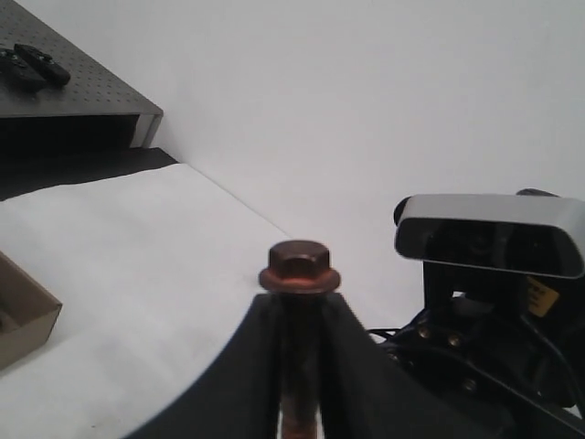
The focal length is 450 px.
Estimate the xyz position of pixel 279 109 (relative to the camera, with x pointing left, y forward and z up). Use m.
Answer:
(0.023, 0.734, 0.148)

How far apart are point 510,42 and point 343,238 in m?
0.36

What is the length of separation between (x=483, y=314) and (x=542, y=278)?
0.03m

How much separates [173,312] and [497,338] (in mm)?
390

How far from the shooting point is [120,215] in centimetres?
60.4

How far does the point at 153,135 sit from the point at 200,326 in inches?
17.67

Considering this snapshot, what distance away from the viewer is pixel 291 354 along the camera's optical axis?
0.10 m

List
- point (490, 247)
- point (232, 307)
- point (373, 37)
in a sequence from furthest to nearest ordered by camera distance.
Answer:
point (373, 37)
point (232, 307)
point (490, 247)

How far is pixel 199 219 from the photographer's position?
69.3 centimetres

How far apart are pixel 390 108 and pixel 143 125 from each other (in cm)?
43.2

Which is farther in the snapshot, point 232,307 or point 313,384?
point 232,307

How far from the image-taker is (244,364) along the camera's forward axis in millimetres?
81

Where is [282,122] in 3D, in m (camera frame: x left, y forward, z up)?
(0.017, 0.736, 0.127)

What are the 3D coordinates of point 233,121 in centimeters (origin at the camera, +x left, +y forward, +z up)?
(10.2, 77.2, 13.5)

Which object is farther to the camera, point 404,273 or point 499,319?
point 404,273

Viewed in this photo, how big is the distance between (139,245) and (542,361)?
0.49 metres

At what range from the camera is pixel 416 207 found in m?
0.22

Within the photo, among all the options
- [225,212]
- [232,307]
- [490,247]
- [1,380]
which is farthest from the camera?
[225,212]

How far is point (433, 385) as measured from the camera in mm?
188

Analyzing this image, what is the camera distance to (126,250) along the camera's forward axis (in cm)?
55.3

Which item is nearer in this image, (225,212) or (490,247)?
(490,247)

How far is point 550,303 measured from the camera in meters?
0.20

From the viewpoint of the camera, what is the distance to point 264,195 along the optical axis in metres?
0.78
